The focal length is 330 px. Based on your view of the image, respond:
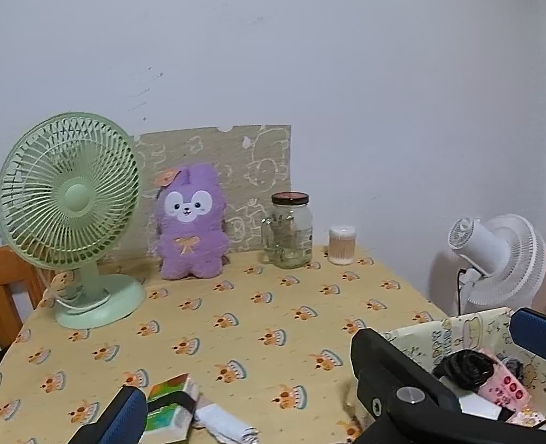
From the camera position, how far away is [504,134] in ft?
2.826

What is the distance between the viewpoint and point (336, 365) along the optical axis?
1.222 feet

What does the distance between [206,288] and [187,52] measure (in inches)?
19.30

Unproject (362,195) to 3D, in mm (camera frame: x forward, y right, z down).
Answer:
(800, 218, -71)

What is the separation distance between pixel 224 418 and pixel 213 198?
1.439 feet

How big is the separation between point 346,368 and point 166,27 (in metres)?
0.713

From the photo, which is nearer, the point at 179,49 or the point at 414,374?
the point at 414,374

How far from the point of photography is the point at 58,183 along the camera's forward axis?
0.369 m

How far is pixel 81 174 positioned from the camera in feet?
1.274

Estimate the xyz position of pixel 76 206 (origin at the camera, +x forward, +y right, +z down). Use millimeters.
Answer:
(380, -251, -32)

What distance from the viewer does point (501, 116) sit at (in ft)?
2.765

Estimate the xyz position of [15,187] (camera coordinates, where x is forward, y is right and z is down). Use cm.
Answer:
(33.4, -32.5, -6.6)

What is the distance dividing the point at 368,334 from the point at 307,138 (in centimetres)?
67.2

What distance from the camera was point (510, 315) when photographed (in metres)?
0.297

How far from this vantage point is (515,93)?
83.4 centimetres

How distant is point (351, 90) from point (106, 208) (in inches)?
23.06

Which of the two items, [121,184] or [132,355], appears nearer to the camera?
[132,355]

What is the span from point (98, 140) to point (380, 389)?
0.447 m

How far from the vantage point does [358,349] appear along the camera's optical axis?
0.345 feet

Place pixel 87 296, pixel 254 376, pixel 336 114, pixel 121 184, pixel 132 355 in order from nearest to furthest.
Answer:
pixel 254 376
pixel 132 355
pixel 121 184
pixel 87 296
pixel 336 114

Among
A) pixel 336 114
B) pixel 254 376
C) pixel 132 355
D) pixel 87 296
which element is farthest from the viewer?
pixel 336 114

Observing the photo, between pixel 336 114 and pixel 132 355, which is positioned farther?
pixel 336 114

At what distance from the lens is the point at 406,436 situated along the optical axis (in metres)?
0.055
